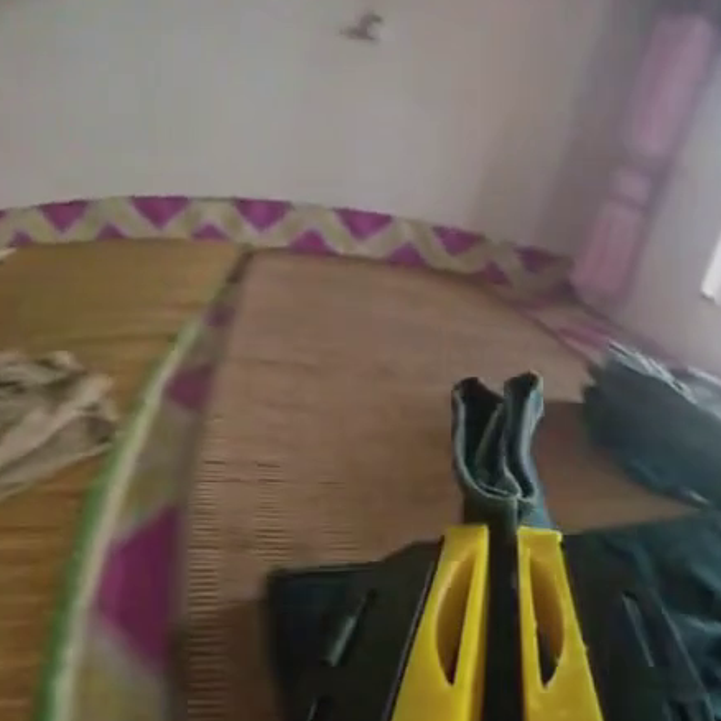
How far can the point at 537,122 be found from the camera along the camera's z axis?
5.923ft

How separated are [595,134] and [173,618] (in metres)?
2.222

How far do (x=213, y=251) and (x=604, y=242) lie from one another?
1444mm

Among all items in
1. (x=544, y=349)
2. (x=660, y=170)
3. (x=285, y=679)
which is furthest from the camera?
(x=660, y=170)

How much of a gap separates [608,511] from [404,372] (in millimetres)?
431

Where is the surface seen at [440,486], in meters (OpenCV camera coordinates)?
(0.089, 0.142, 0.516)

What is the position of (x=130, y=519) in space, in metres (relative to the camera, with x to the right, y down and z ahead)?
(-0.235, 0.135, 0.430)

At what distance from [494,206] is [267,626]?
1920 mm

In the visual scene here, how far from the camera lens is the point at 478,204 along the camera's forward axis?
6.295 feet

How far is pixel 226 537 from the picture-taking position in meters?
0.407

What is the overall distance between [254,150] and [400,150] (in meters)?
0.542

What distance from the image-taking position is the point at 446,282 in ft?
5.619

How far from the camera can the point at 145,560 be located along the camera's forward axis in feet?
1.258

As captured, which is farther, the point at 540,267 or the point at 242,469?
the point at 540,267

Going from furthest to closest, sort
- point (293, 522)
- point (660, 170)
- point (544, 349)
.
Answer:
point (660, 170) → point (544, 349) → point (293, 522)

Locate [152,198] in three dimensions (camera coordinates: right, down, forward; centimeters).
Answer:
(-78.6, -63.1, 170.3)

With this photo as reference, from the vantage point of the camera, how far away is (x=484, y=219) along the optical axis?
1944 mm

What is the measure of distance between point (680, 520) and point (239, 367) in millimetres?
691

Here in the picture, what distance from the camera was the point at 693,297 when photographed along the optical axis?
143.3cm

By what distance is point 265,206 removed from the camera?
1807 mm

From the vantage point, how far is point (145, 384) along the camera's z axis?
651 millimetres

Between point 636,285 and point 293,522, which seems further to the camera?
point 636,285
